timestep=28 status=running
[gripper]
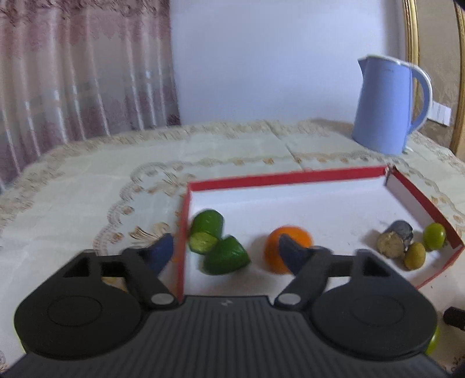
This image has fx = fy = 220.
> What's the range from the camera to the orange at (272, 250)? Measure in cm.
The orange at (272, 250) has a depth from the camera of 17.2 centimetres.
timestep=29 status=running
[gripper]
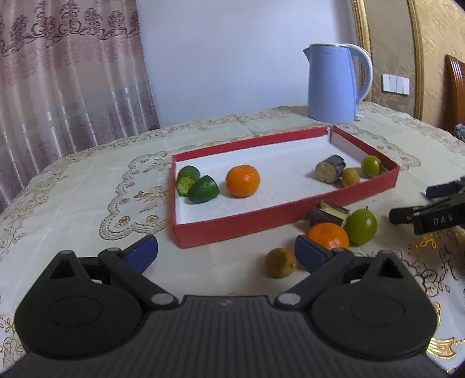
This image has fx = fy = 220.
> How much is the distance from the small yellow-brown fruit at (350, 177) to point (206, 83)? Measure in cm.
Measured point to point, the small yellow-brown fruit at (350, 177) and point (206, 83) are 110.9 centimetres apart.
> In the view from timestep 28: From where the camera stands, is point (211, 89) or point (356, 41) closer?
Of the two, point (211, 89) and point (356, 41), the one nearest the camera is point (356, 41).
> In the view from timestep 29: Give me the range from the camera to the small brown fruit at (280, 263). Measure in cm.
Measured from the camera, the small brown fruit at (280, 263) is 16.5 centimetres away.
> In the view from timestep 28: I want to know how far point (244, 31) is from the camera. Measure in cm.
Point (244, 31) lies at roughly 89.1 centimetres from the camera.
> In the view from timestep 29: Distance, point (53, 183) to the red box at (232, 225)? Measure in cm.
Point (53, 183) and the red box at (232, 225) sit about 49.7 centimetres from each other.
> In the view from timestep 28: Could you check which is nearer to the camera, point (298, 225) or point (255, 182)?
Between point (298, 225) and point (255, 182), the one that comes first in depth is point (298, 225).
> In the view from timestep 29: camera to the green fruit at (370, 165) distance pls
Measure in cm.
The z-distance from the camera to the green fruit at (370, 165) is 27.1 centimetres.
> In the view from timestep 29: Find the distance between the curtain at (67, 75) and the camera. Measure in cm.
The depth at the curtain at (67, 75) is 68.3 centimetres.
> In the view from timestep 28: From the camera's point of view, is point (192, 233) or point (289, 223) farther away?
Measured from the camera, the farther of point (289, 223) and point (192, 233) is point (289, 223).
